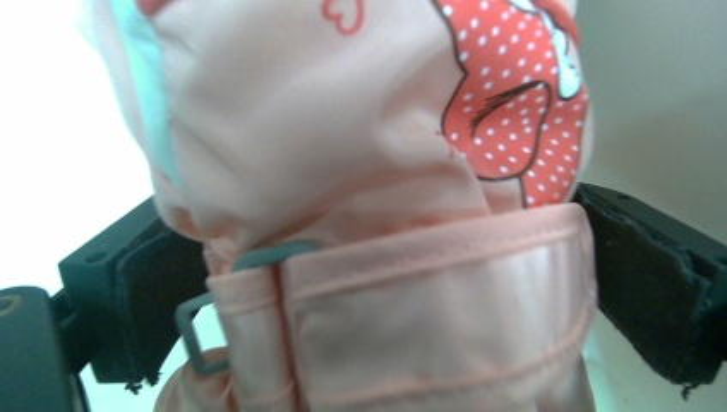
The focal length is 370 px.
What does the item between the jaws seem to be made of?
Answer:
Smooth, shiny synthetic fabric.
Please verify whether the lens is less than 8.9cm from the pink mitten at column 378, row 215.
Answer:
Yes
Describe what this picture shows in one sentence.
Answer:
A pale pink padded fabric item with a strap and a red polka-dot print sits between two black gripper jaws against a pale background.
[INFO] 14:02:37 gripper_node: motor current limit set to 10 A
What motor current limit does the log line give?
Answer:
The motor current limit is 10 A.
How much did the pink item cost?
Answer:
Can't tell from the photo.
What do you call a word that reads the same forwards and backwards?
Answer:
It is called a palindrome.
